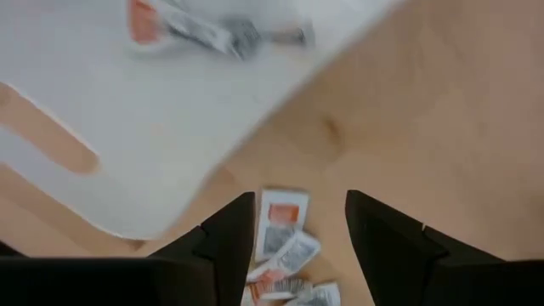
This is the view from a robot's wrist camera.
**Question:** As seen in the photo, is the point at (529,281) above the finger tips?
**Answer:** no

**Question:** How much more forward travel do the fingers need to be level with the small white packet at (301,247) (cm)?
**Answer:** 7.0

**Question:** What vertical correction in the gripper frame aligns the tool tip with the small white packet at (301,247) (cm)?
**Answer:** down 8.1

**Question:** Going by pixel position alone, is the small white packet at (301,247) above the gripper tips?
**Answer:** no

